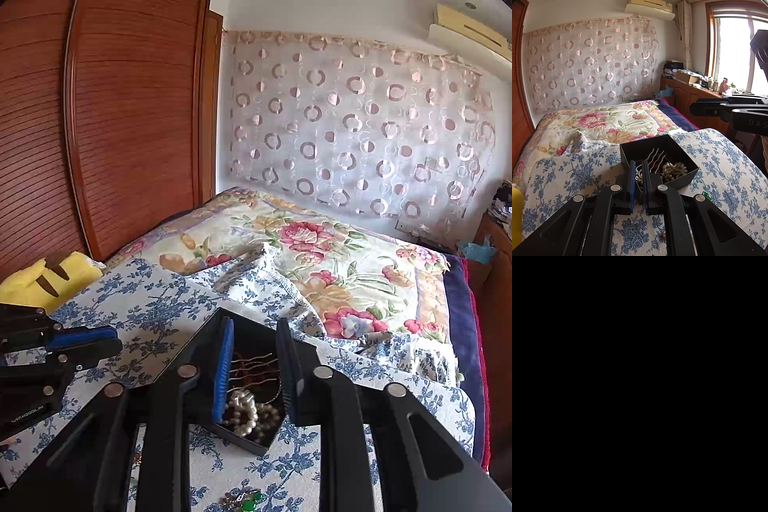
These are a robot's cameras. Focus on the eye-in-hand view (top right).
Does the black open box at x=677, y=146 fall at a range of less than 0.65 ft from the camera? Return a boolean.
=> false
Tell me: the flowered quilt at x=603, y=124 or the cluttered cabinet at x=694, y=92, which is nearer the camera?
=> flowered quilt
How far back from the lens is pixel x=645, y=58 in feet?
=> 6.1
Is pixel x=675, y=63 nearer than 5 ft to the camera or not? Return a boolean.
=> false
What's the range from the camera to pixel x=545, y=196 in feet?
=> 0.6
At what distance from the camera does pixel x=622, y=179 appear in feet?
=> 0.3
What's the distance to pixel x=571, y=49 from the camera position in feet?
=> 4.4
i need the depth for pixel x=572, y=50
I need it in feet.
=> 4.5
